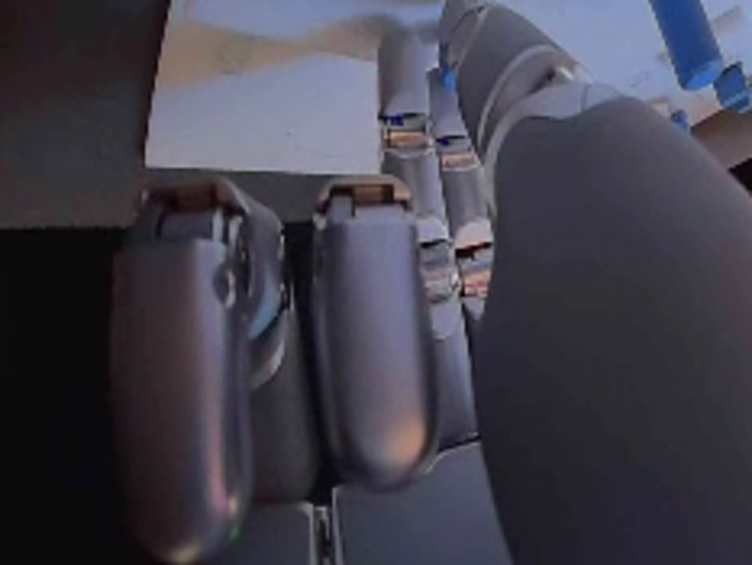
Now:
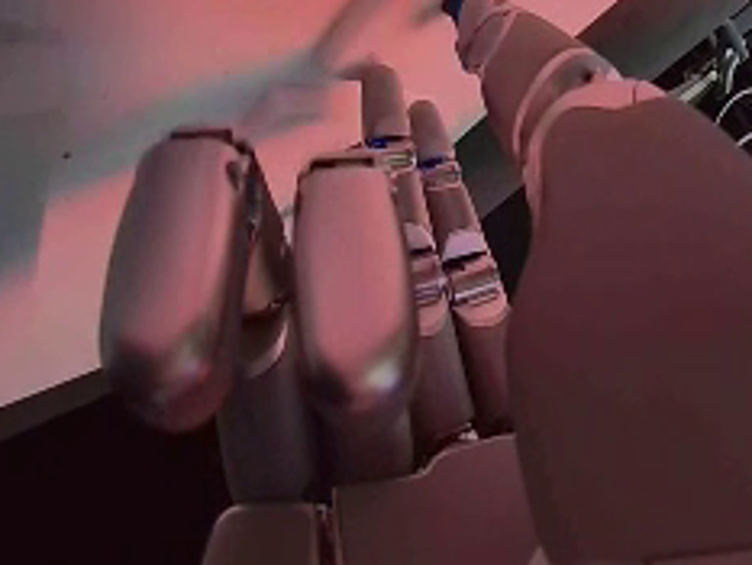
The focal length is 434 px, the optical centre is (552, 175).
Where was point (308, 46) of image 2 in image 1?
out of view
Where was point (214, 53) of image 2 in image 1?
out of view
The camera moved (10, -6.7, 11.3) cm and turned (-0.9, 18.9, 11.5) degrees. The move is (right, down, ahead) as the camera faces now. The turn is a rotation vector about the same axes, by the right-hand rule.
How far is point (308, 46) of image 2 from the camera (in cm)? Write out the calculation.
In image 1: out of view, so can't triangulate
Estimated depth ≈ 11.5 cm
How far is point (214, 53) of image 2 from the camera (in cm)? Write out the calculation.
In image 1: out of view, so can't triangulate
Estimated depth ≈ 9.1 cm
